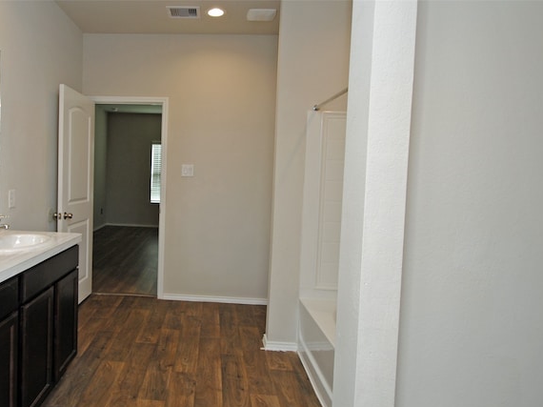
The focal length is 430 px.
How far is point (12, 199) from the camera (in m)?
2.947
